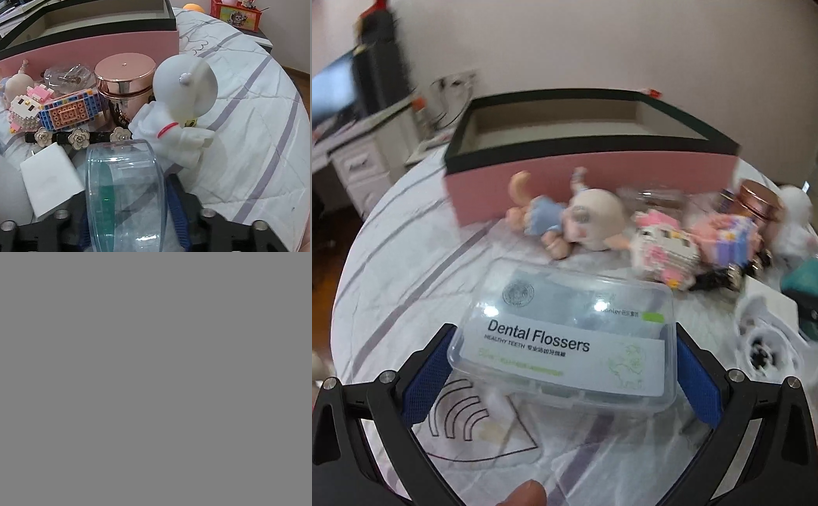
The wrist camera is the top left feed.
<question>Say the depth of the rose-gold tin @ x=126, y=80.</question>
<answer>It's about 11.7 cm away.</answer>
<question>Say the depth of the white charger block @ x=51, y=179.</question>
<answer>It's about 10.3 cm away.</answer>
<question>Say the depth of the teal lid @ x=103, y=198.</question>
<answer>It's about 7.5 cm away.</answer>
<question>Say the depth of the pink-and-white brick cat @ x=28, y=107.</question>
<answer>It's about 14.4 cm away.</answer>
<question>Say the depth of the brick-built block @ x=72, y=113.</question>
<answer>It's about 12.3 cm away.</answer>
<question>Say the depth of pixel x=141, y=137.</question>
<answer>It's about 11.1 cm away.</answer>
